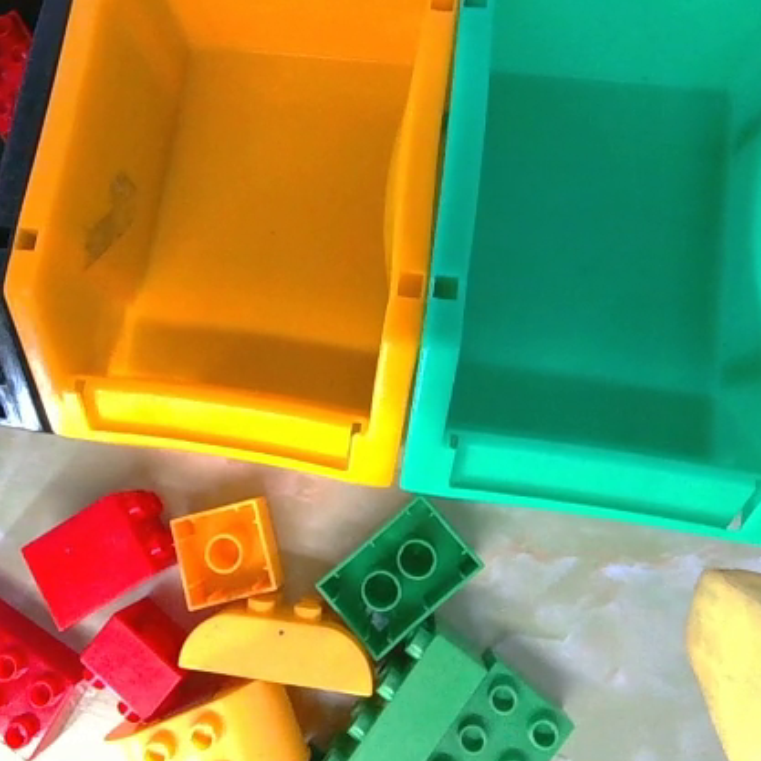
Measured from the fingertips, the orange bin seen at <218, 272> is eight inches away.
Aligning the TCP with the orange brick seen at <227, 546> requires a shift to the left.
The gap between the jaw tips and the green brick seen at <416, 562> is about six inches.
